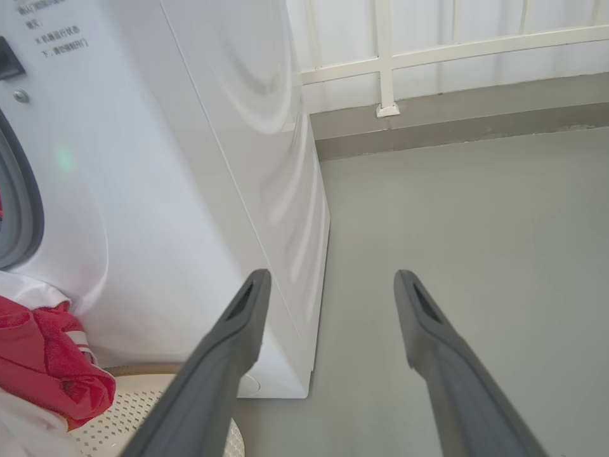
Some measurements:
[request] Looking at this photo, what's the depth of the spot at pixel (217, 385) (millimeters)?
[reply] approx. 66mm
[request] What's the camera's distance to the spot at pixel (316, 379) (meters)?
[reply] approx. 0.455m
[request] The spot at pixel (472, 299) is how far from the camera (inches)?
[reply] approx. 19.1in
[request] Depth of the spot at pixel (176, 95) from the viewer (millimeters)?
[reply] approx. 193mm
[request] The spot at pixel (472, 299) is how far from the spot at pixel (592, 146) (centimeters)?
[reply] approx. 56.5cm
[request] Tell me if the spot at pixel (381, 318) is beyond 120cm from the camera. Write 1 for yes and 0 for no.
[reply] 0
